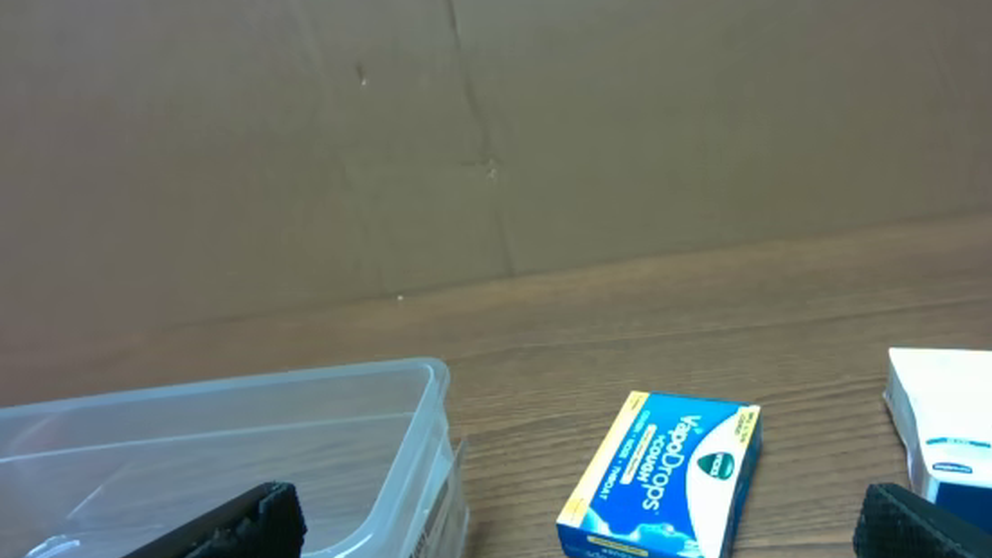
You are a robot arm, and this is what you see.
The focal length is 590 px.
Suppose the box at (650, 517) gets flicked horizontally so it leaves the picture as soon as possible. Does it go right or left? right
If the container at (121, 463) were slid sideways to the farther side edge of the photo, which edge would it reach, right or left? right
